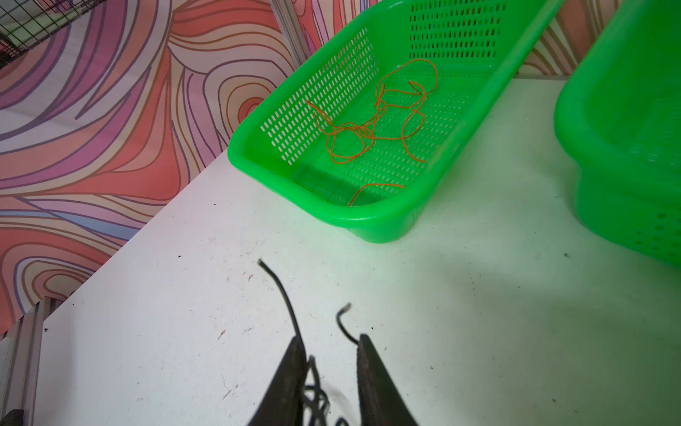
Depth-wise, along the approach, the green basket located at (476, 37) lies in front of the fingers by 33.8 cm.
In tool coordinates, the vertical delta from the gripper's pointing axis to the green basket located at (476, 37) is 14.2 cm up.
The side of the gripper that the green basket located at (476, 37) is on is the right.
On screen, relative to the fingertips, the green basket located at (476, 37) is higher.
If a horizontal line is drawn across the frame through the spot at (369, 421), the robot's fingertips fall above it.
